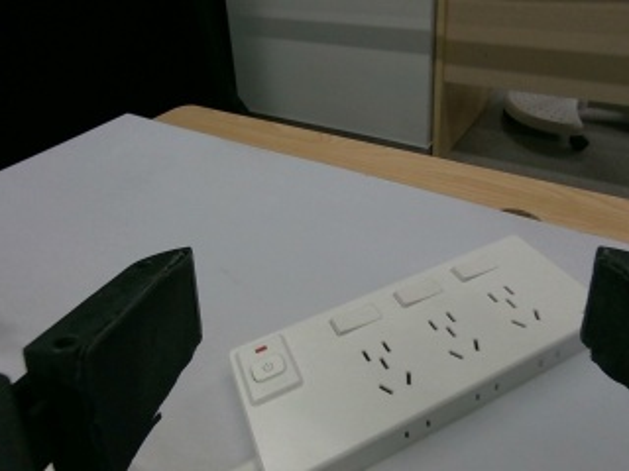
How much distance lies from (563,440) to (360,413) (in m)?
0.105

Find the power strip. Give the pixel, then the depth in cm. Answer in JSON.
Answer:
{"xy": [409, 364], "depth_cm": 22.8}

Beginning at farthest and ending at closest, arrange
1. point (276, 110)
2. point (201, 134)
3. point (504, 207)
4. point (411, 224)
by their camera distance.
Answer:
1. point (276, 110)
2. point (201, 134)
3. point (504, 207)
4. point (411, 224)

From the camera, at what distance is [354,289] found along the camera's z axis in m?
0.310

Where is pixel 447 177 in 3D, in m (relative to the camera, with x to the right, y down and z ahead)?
(0.143, -0.063, 0.449)

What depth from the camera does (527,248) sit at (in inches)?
11.21

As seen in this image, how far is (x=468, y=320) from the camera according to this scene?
24.4 centimetres

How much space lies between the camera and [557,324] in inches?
9.14

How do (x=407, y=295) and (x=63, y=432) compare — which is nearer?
(x=63, y=432)

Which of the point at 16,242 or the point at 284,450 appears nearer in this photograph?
the point at 284,450

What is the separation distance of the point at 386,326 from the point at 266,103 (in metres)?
1.814

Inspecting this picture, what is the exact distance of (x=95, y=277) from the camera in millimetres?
361

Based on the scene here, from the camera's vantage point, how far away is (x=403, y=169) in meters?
0.471

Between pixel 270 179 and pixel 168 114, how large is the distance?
315mm

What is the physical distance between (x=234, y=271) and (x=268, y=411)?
0.470 ft

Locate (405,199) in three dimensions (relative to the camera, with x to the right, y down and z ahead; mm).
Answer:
(85, -34, 389)

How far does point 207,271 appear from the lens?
34.8 centimetres

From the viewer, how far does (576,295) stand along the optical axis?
247 millimetres
